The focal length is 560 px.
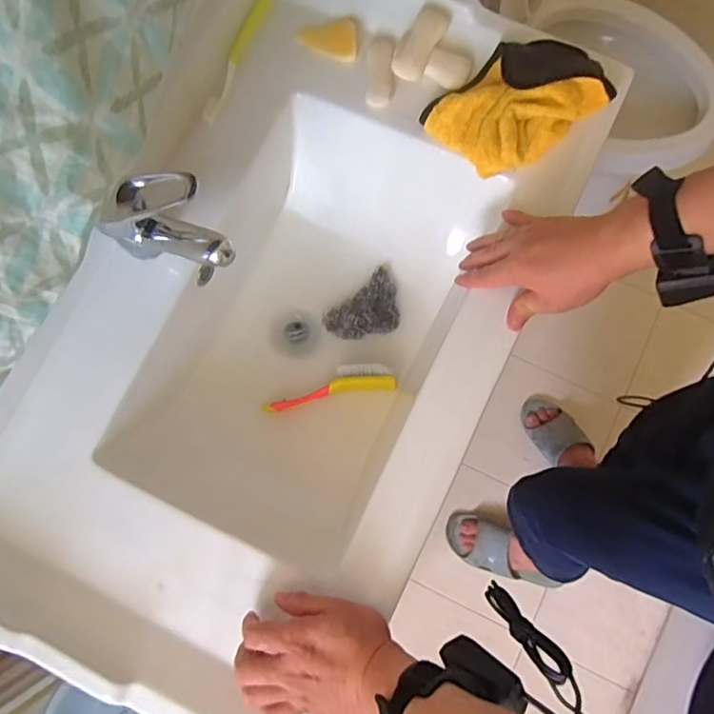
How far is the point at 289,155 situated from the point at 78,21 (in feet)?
1.526

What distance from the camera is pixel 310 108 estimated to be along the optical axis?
0.662 meters

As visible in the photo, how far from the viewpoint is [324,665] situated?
0.476 meters

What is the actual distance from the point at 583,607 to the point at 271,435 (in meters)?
1.011

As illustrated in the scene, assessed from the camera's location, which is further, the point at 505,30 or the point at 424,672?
the point at 505,30

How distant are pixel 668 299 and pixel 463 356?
20.7cm

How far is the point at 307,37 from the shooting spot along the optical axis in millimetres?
651

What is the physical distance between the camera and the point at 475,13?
628mm

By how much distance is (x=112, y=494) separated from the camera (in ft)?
1.885

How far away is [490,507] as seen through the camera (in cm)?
133.5

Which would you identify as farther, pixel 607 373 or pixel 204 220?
pixel 607 373

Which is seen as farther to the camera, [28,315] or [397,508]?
[397,508]

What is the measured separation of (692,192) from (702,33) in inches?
53.52

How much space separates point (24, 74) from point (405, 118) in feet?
1.551

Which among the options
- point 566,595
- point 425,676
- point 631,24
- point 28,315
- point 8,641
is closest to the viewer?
point 28,315

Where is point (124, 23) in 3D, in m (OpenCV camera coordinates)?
(-0.112, -0.161, 0.267)

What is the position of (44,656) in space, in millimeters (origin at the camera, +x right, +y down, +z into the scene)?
(-288, 276, 511)

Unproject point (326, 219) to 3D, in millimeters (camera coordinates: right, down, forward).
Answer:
(-40, -180, 725)

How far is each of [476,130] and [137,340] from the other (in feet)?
1.469

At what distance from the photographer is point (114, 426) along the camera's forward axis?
23.95 inches

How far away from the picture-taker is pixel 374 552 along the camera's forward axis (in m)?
0.556

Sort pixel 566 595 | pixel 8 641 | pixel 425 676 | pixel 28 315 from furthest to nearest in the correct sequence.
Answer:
pixel 566 595
pixel 8 641
pixel 425 676
pixel 28 315

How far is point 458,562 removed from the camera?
1.319 metres
